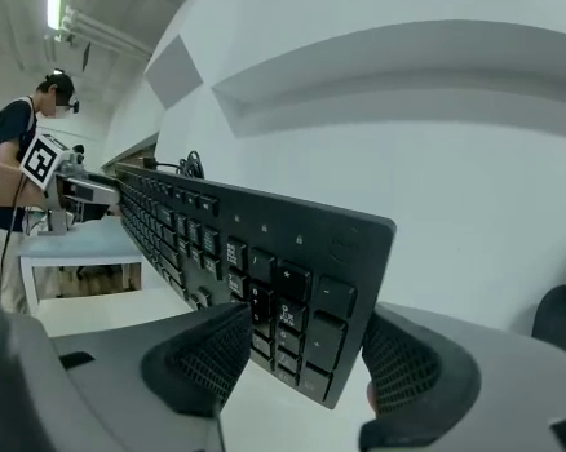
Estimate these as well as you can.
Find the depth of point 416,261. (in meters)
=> 0.372m
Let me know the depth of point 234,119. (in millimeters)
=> 712mm
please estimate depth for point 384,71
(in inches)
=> 15.2in
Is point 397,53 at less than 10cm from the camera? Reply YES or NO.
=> NO
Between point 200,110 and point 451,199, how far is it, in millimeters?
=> 800mm
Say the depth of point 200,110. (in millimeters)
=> 608mm
